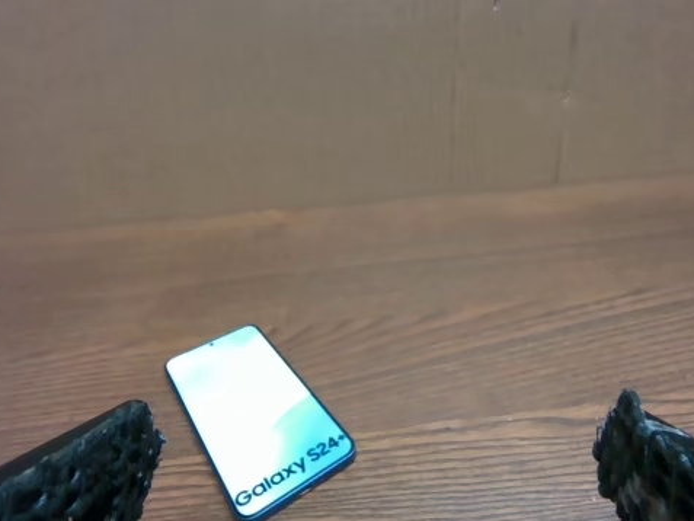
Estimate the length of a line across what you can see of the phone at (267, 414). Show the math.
Physical size ≈ 7.2 cm
Edges: (204, 445), (312, 393)
Size in the image = √((312 − 204)² + (445 − 393)²) = 120 px
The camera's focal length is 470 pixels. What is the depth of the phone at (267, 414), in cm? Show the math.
Depth = focal length × physical size ÷ size in the image = 470 × 7.2 ÷ 120 = 28.2 cm
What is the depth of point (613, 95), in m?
0.59
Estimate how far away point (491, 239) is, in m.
0.52
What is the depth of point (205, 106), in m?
0.54
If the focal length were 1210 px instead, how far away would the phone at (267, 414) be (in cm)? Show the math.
Depth = focal length × physical size ÷ size in the image = 1210 × 7.2 ÷ 120 = 72.6 cm
